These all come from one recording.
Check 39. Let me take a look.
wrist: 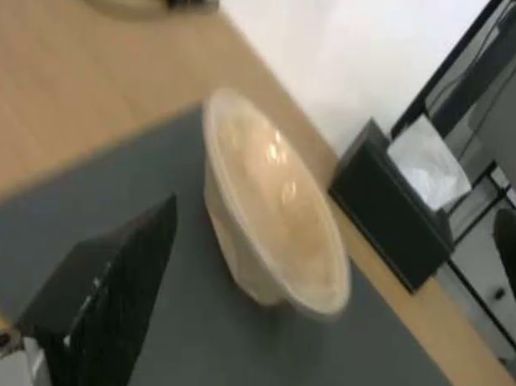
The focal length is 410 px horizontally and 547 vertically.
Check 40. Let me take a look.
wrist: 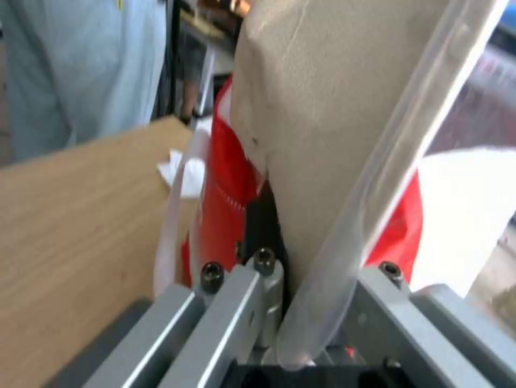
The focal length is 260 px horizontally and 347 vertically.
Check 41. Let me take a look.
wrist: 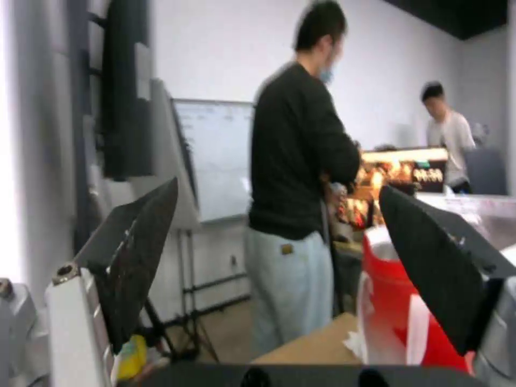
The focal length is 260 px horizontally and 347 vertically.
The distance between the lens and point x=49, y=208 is 58.5 cm.
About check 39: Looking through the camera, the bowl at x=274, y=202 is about 45.5 cm away.
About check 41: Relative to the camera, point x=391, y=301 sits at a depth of 43.8 cm.
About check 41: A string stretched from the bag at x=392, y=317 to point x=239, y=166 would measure 242.6 cm.
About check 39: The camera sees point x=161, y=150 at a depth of 43.9 cm.
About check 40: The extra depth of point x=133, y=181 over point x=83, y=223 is 10.5 cm.
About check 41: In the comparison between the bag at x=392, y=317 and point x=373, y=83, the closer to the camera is the bag at x=392, y=317.
